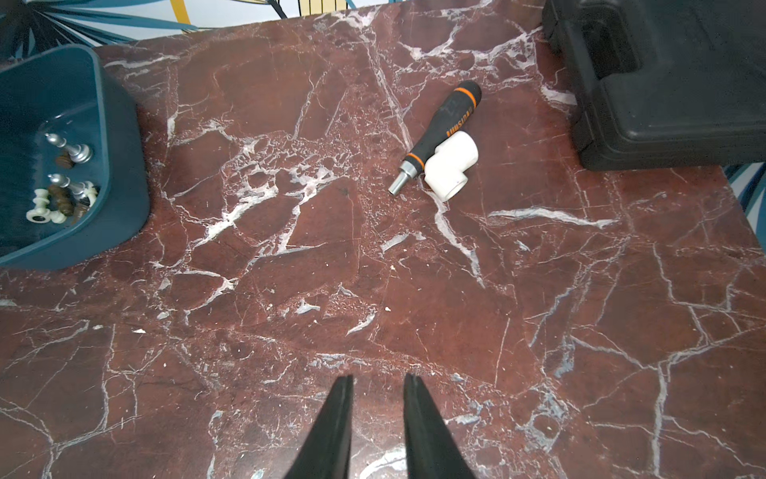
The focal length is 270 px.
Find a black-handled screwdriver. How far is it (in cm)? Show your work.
Position in the image: (464, 98)
Opposite edges: (390, 193), (476, 83)
Size in pixels = √((476 − 390)² + (193 − 83)²) = 140 px
True size ≈ 15.1 cm
Distance = focal length × true size / size in pixels = 270 × 15.1 / 140 = 29.1 cm
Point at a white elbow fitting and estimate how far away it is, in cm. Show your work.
Position in the image: (456, 155)
Opposite edges: (428, 185), (475, 145)
Size in pixels = √((475 − 428)² + (185 − 145)²) = 62 px
True size ≈ 6.1 cm
Distance = focal length × true size / size in pixels = 270 × 6.1 / 62 = 26.6 cm
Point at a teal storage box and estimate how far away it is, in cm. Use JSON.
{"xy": [60, 95], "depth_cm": 35.9}
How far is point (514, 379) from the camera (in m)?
0.25
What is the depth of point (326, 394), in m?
0.26
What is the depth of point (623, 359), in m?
0.25
